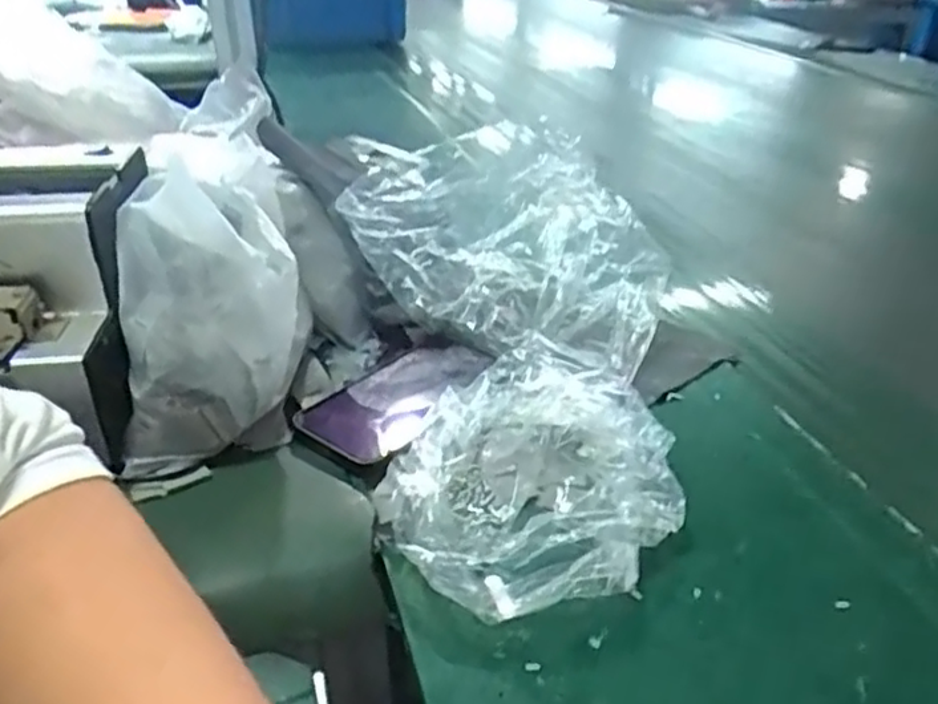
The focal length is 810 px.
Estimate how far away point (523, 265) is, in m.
0.571
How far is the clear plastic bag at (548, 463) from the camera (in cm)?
44.7
